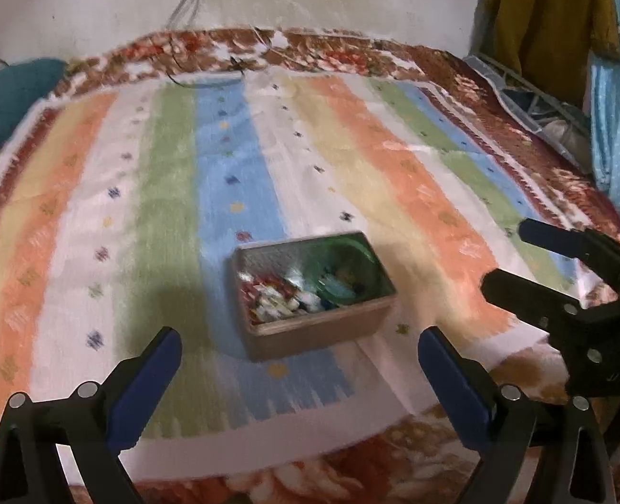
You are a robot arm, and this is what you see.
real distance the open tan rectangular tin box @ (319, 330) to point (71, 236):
35.4cm.
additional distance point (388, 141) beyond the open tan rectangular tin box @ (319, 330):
32.0cm.
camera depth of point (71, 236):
30.7cm.
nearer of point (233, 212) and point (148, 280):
Point (148, 280).
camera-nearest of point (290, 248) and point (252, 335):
Point (252, 335).
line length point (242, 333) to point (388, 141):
48.8cm.
